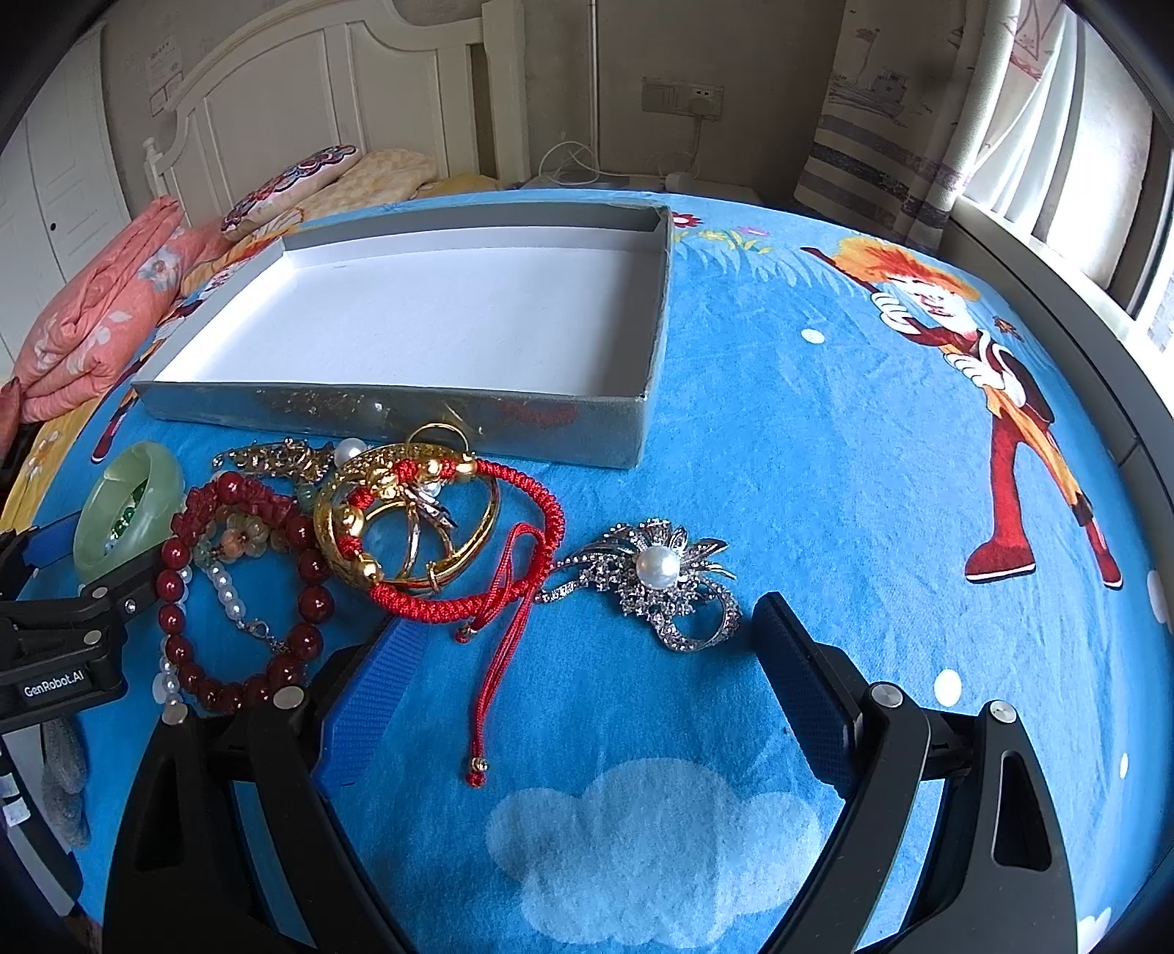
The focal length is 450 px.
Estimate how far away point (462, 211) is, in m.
0.239
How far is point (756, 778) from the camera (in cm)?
9.2
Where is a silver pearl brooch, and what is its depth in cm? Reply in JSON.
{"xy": [657, 580], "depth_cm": 11.6}
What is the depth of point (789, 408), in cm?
16.8
